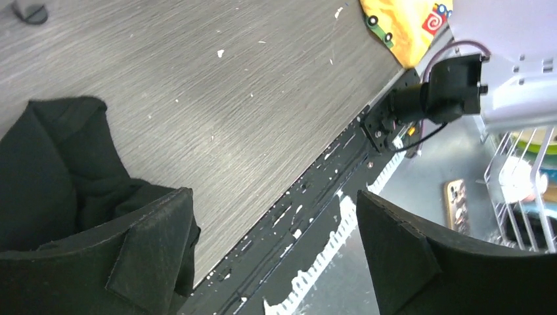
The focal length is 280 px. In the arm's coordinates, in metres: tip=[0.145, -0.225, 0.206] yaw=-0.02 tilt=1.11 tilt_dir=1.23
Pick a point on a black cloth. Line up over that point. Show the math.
Black cloth: at (68, 188)
Spot straight below the gripper: (183, 196)
Gap right in the image ≈ -0.099 m
Gap up in the image ≈ 0.005 m
Image right, in the arm's axes = (cos(yaw), sin(yaw)) = (cos(-0.02), sin(-0.02)) = (1.000, -0.020)
Image up, in the arm's axes = (-sin(yaw), cos(yaw)) = (0.020, 1.000)
Move = gap right × image right + gap up × image up = -0.099 × (1.000, -0.020) + 0.005 × (0.020, 1.000) = (-0.099, 0.007) m
Target = tip + move = (0.145, -0.225) + (-0.099, 0.007) = (0.046, -0.218) m
Length of the move = √((-0.099)² + 0.007²) = 0.099 m
Lined up before the move (within 0.02 m)? 0.099 ≥ 0.02, so no
